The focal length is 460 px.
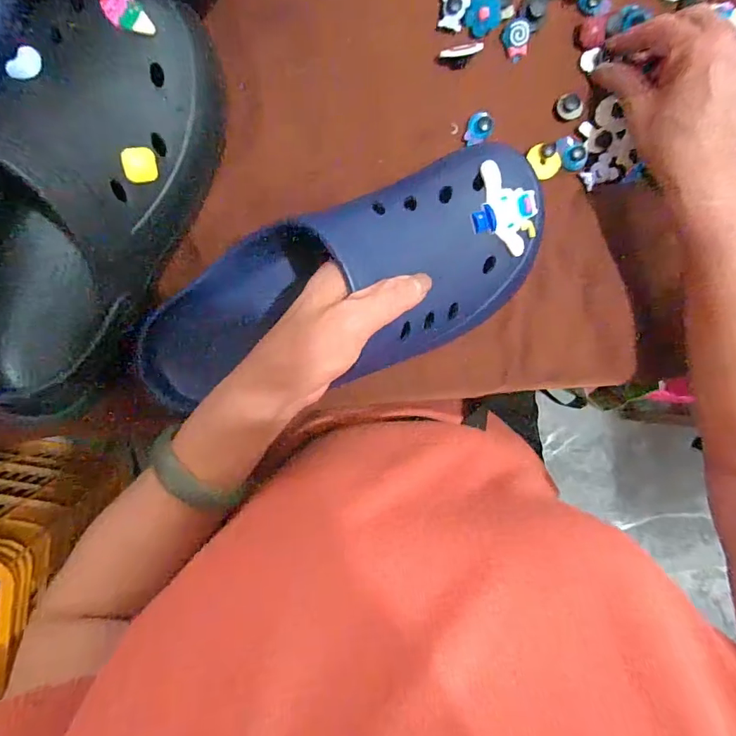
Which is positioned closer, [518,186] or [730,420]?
[518,186]

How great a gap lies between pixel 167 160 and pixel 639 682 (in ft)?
1.094

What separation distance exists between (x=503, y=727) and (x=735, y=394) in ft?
0.873

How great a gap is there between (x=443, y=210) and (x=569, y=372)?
0.172 m

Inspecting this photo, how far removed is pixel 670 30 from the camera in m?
0.293

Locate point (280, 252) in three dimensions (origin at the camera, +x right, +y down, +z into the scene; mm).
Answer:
(-59, -77, 307)

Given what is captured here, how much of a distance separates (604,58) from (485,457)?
0.295 metres

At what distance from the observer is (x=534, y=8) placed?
325 millimetres

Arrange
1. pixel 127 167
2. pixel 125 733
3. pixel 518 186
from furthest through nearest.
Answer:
pixel 518 186
pixel 127 167
pixel 125 733

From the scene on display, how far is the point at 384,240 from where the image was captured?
26.7cm

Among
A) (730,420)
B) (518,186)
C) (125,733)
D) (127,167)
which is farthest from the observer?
(730,420)

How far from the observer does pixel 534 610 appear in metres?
0.193

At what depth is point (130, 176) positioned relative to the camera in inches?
10.07

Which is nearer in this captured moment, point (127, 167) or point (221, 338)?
point (127, 167)

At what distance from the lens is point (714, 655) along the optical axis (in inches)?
7.68

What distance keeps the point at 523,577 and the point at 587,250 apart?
0.828 ft

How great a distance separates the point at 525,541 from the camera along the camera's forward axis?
228 millimetres

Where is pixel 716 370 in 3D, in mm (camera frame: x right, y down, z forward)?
(234, 1, 319)

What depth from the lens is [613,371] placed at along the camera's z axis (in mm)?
368

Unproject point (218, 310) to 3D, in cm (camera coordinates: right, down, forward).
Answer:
(-10.1, -3.9, 30.8)

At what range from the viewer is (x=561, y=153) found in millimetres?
341

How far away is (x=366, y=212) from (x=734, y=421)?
27.7 cm

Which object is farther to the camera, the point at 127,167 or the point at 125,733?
the point at 127,167
